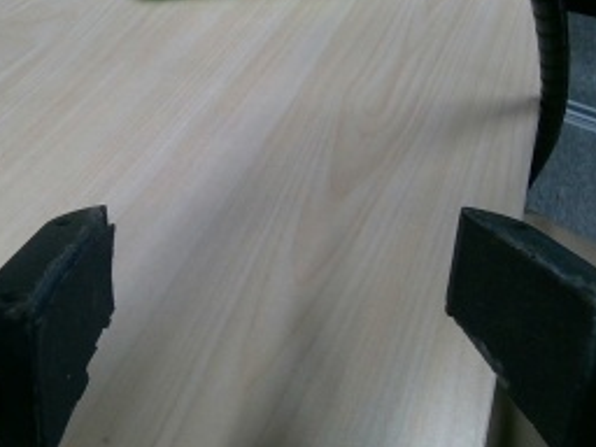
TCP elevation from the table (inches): 2.2
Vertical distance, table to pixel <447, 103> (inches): 0.0
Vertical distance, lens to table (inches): 5.9
